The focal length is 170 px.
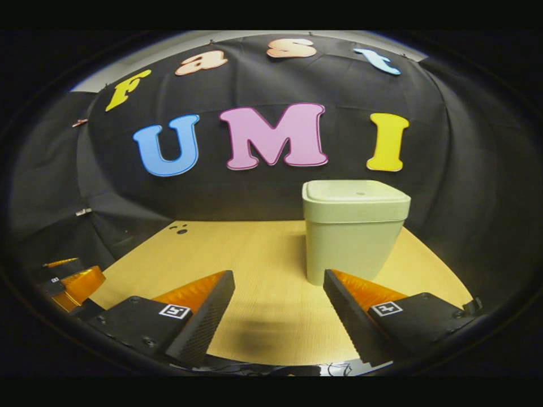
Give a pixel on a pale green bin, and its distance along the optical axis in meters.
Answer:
(353, 232), 0.307 meters

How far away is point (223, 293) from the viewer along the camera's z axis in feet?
0.358

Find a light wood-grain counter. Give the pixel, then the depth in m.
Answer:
(259, 260), 0.536 m

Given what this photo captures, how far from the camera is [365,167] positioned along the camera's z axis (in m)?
0.589

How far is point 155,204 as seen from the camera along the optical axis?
716 mm

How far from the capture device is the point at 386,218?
282 millimetres

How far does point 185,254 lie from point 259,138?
0.565 m

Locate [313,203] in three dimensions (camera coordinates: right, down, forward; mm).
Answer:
(75, 0, 302)

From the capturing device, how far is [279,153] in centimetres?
60.3

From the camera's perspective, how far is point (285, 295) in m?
0.372

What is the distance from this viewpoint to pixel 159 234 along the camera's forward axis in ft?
2.334

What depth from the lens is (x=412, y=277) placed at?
1.012 feet

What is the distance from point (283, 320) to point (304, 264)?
0.231 meters

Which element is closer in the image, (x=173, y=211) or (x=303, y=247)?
(x=303, y=247)

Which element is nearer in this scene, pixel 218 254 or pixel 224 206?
pixel 218 254

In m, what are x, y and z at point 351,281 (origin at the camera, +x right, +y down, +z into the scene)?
(0.063, 0.068, 0.110)

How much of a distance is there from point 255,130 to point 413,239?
2.517ft

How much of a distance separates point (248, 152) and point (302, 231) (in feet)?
1.382

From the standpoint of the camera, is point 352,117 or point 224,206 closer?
point 352,117
